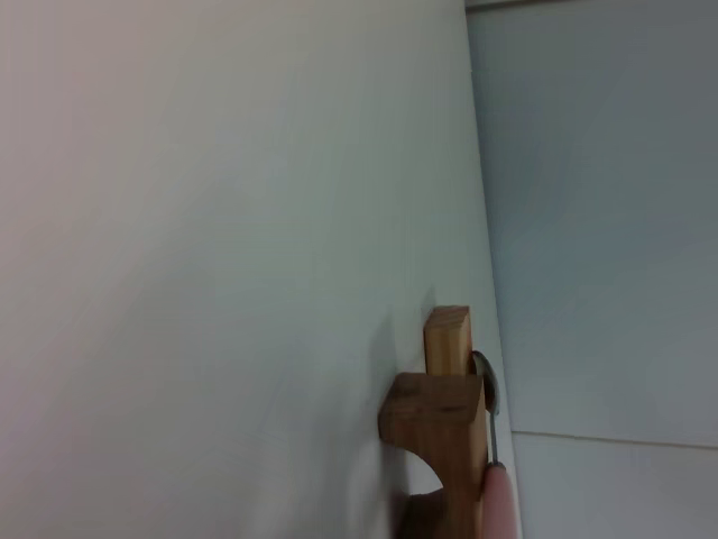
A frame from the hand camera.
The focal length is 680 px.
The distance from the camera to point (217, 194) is 11.5 cm.
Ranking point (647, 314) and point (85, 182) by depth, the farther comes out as point (647, 314).
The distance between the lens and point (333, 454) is 16.8 cm.
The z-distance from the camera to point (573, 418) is 59.6 cm.
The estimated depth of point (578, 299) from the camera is 50.4 cm.
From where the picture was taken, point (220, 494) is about 11.5 cm away.
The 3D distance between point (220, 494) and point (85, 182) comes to 5.8 cm.
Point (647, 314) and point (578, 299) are 5.0 cm apart.
